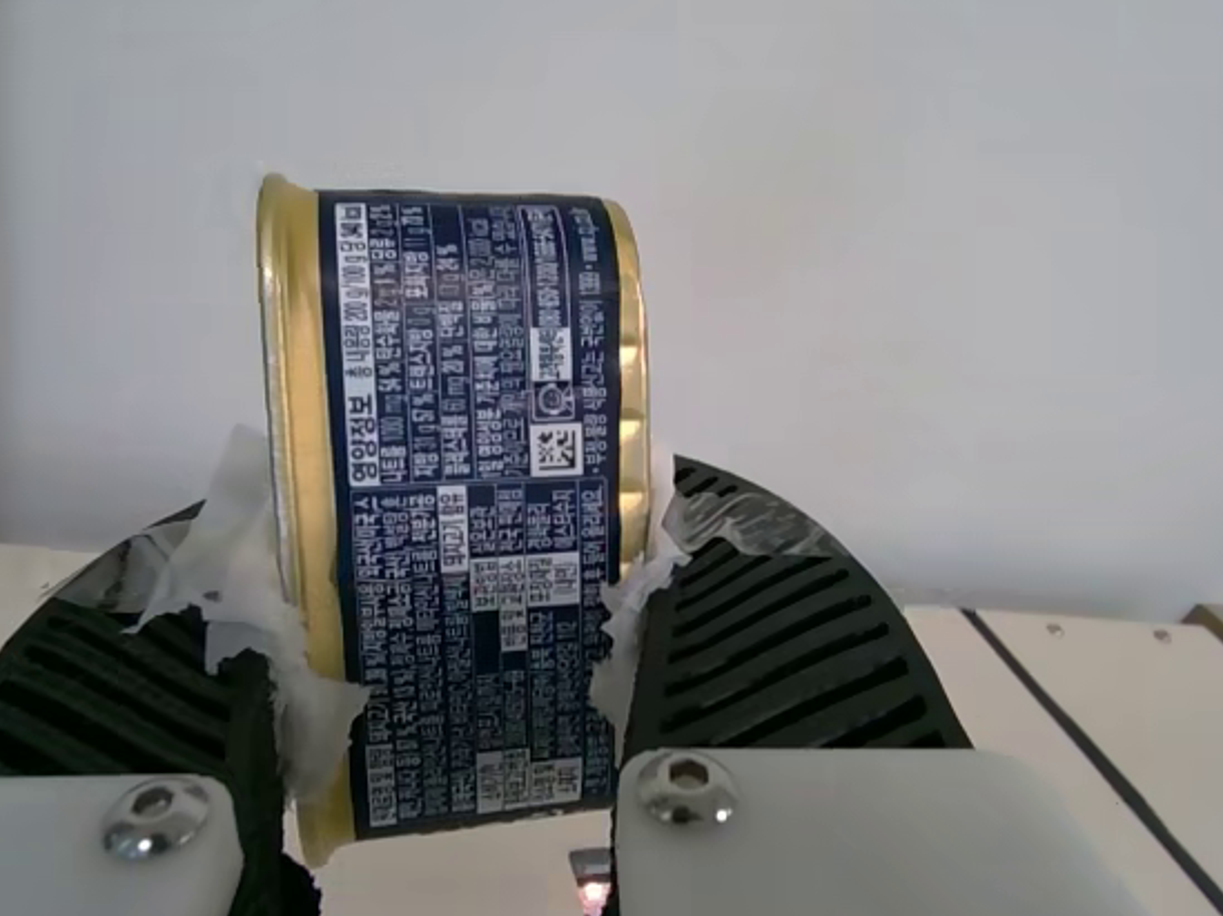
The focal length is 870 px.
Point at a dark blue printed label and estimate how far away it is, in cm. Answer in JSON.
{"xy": [471, 304], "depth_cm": 10.3}
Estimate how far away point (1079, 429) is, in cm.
65.6
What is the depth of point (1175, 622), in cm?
80.2
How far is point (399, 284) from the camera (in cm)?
10.1
